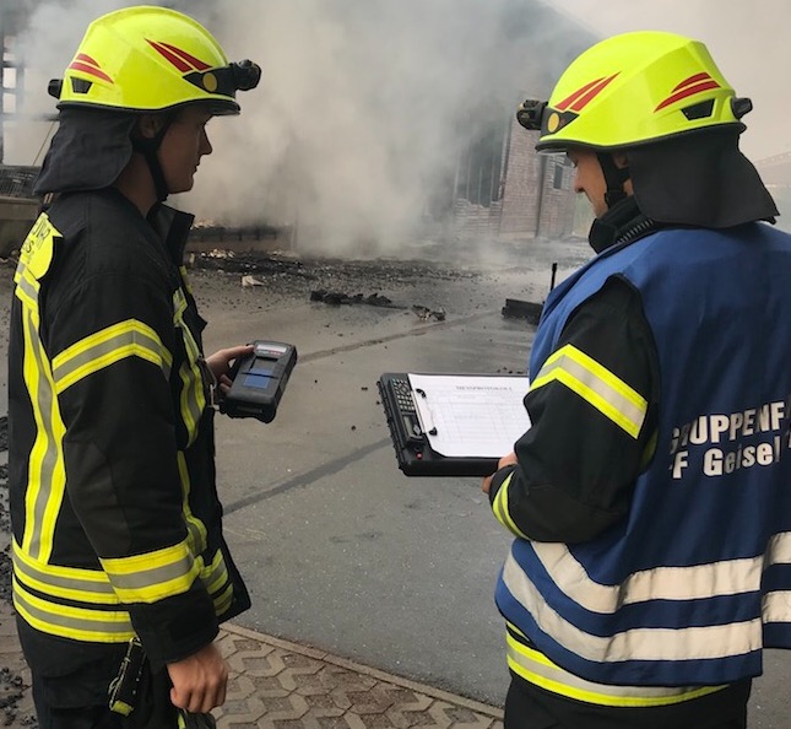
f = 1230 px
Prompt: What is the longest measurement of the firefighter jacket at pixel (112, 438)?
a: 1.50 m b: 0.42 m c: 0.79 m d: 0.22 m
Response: c

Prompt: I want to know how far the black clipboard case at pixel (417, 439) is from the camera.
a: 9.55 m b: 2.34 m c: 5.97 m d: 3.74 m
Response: b

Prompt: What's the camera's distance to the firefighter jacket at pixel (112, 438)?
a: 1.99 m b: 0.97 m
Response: a

